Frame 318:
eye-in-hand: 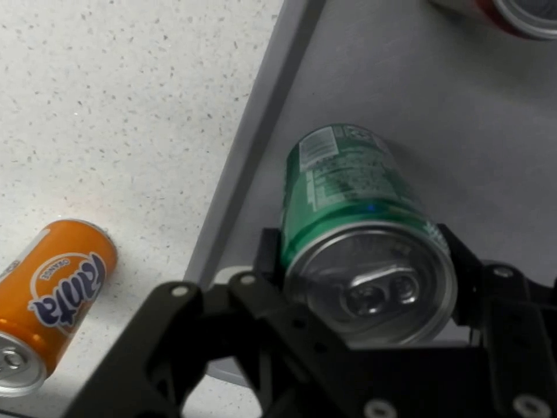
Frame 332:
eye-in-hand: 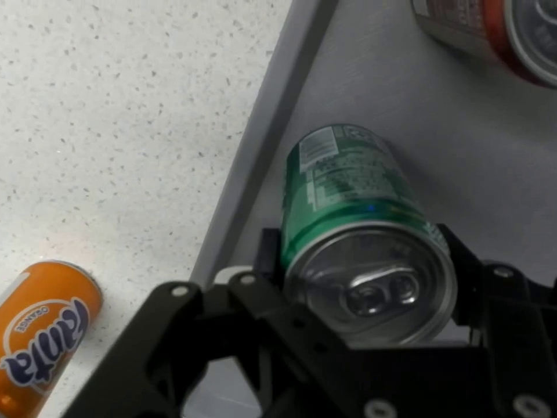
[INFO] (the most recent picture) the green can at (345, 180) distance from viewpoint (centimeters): 15
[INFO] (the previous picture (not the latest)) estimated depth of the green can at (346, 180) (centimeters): 15
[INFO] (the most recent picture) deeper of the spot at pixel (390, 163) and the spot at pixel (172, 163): spot at pixel (172, 163)
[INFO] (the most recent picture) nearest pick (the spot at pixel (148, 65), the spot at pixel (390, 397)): spot at pixel (390, 397)
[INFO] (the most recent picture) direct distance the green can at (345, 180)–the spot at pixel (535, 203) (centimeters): 16
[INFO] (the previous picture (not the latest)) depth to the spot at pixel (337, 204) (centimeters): 14
